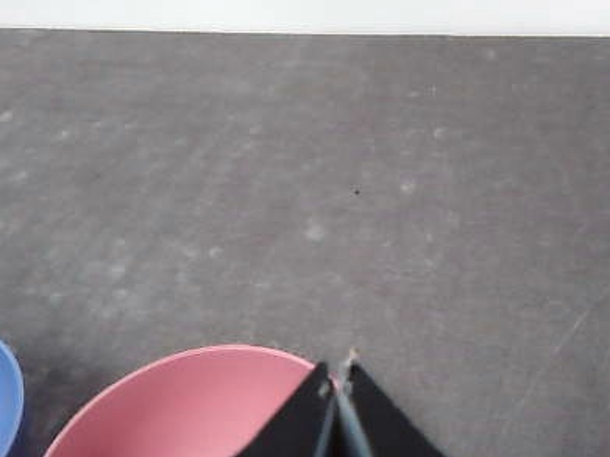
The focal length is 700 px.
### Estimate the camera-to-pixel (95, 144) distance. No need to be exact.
0.65 m

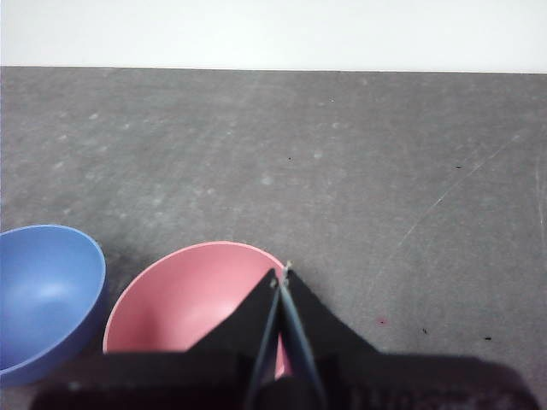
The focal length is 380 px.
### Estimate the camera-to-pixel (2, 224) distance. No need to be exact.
0.48 m

